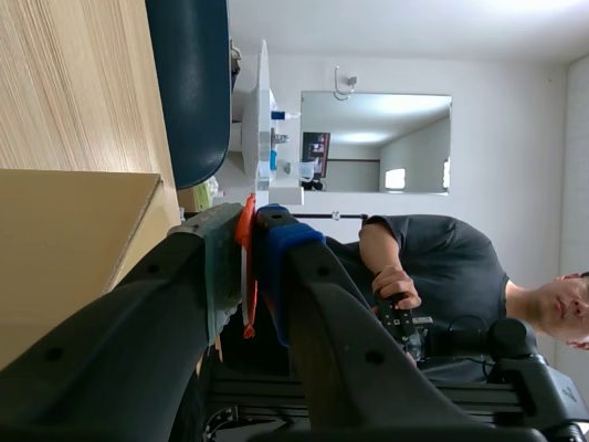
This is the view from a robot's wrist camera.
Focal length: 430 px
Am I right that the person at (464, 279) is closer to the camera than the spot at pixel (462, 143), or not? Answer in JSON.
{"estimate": true}

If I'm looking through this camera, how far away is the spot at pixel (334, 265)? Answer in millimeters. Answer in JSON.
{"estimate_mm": 93}

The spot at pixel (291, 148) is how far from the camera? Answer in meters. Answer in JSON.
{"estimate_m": 2.625}

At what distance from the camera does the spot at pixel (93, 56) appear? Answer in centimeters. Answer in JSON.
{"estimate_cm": 34.8}

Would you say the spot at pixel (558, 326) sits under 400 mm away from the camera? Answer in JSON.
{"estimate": false}

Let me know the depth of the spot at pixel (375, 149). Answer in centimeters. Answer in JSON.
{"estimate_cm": 286.2}

